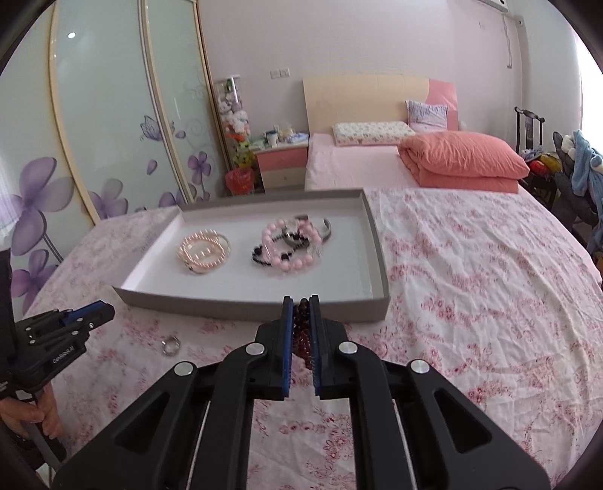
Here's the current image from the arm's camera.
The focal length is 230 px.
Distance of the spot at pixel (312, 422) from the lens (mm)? Approximately 134 mm
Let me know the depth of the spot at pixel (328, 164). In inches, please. Approximately 53.5 in
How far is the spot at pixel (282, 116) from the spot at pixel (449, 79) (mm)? Approximately 1746 mm
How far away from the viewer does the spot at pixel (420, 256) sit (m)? Approximately 0.252 m
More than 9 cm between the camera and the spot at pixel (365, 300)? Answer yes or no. Yes
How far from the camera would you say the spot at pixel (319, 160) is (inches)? Approximately 56.8 in
